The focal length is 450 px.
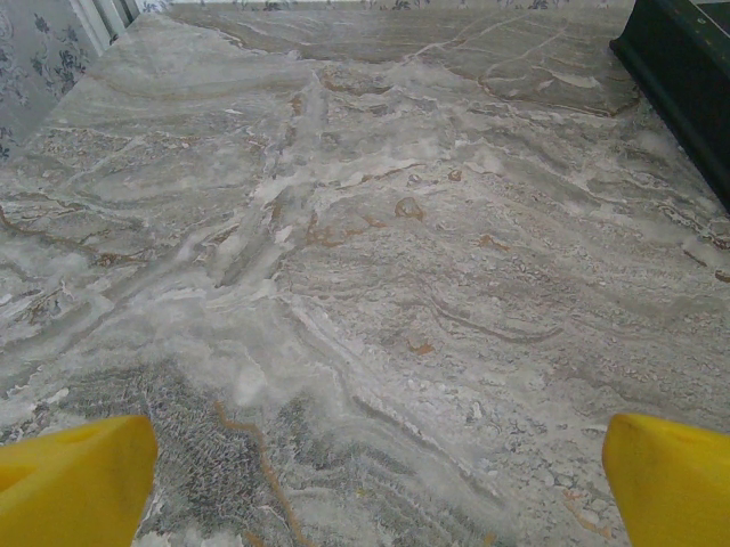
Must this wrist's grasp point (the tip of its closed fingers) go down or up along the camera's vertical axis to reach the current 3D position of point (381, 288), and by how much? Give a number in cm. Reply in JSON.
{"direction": "up", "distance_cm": 2.9}

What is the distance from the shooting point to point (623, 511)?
88 mm

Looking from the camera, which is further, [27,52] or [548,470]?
[27,52]

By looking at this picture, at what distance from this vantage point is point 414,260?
199 millimetres

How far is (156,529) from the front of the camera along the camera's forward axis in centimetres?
13.9

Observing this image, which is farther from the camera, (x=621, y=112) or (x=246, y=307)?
(x=621, y=112)

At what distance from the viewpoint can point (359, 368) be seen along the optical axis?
0.553ft

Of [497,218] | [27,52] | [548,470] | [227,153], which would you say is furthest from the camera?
[27,52]

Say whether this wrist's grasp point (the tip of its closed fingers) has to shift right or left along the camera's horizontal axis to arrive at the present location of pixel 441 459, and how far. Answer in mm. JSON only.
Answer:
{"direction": "right", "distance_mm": 22}

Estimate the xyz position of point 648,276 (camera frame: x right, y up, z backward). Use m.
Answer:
(0.117, -0.001, -0.187)

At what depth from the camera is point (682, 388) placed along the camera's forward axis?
6.21 inches

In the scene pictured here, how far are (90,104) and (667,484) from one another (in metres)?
0.35

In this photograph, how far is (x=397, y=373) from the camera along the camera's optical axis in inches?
6.57

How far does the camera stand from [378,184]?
23.0 cm

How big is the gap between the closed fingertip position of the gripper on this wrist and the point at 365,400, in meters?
0.07

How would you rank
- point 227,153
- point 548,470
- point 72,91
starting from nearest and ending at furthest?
point 548,470, point 227,153, point 72,91

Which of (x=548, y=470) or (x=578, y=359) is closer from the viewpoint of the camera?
(x=548, y=470)

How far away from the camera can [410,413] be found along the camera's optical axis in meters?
0.16

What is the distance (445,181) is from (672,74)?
0.14 m

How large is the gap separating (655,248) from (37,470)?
0.22m

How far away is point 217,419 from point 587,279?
6.19 inches

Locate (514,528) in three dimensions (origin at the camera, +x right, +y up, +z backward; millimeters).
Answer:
(44, -77, -134)

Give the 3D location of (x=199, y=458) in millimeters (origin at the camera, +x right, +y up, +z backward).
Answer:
(-58, -63, -151)

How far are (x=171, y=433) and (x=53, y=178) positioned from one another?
178mm

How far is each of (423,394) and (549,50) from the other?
26.4 cm

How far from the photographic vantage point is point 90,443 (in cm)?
7.7

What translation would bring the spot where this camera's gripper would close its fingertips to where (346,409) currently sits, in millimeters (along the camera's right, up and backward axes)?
(-10, -13, -66)
